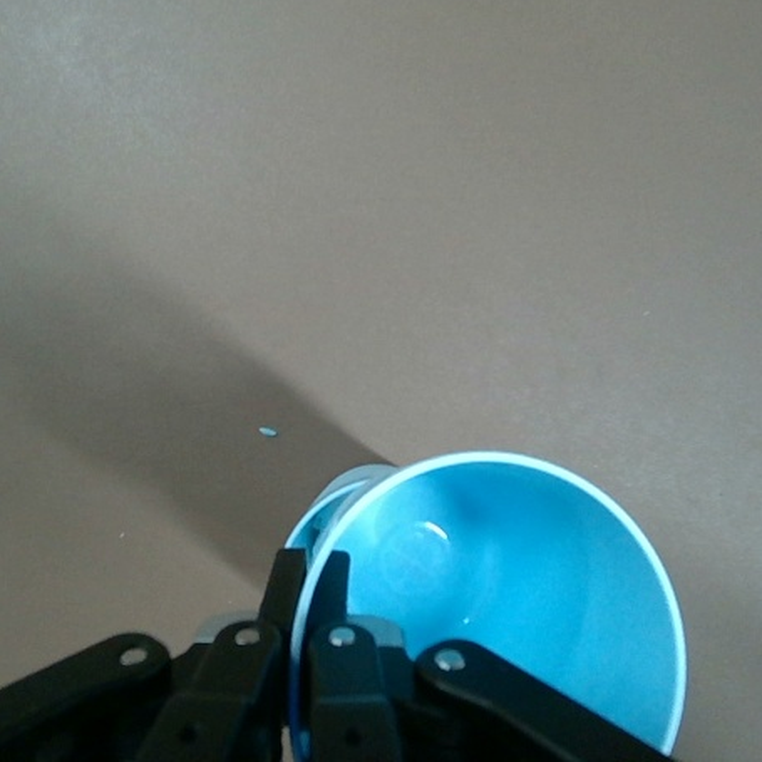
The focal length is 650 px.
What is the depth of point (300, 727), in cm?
11.6
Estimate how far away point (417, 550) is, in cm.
21.0
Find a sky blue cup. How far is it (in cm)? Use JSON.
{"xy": [501, 551], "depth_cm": 19.4}
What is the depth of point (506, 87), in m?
0.287
